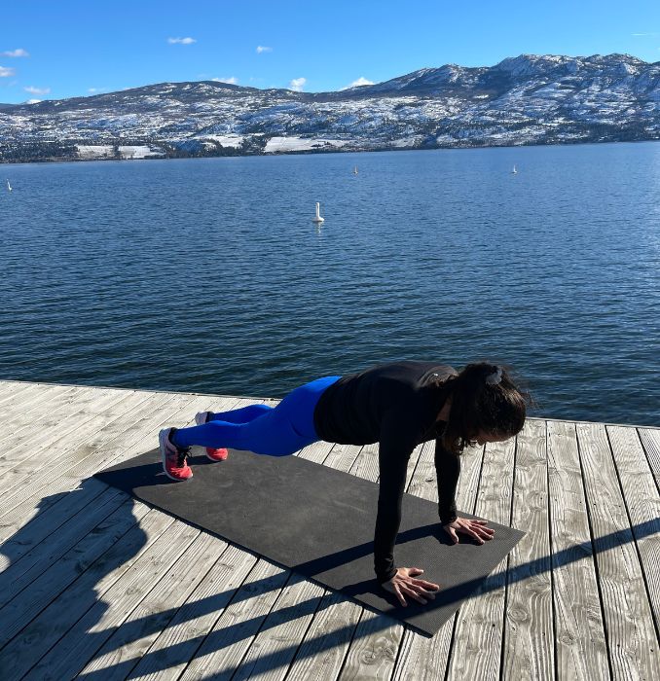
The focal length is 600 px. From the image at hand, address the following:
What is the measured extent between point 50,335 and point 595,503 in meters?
17.5

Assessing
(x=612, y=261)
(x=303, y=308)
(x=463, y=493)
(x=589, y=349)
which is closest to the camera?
(x=463, y=493)

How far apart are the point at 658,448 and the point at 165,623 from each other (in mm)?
4615

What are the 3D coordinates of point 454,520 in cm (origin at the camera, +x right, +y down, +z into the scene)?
(91, 133, 441)

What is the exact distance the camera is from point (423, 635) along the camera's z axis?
11.4ft

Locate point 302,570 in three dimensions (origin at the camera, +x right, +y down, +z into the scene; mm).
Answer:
(-188, 1563, 4070)

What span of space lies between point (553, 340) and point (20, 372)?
582 inches

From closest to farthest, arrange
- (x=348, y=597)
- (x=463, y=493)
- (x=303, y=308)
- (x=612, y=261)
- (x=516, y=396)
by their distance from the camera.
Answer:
(x=516, y=396) → (x=348, y=597) → (x=463, y=493) → (x=303, y=308) → (x=612, y=261)

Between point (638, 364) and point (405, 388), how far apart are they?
14507 mm

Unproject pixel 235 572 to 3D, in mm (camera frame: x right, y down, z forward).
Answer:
(-650, 1590, 4105)

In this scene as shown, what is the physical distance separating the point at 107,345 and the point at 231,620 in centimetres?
1518

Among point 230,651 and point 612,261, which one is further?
point 612,261

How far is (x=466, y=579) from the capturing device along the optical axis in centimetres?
393

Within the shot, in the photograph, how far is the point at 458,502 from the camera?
4965 mm

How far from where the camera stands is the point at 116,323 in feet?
63.4

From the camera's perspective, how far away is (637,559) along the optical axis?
4.06 metres

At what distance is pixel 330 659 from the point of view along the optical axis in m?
3.32

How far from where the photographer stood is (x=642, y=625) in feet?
11.4

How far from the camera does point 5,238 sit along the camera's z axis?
120ft

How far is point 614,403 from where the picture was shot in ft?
44.9

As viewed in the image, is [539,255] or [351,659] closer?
[351,659]

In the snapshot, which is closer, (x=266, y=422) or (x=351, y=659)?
(x=351, y=659)

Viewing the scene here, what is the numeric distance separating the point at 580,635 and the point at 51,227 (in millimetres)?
44540
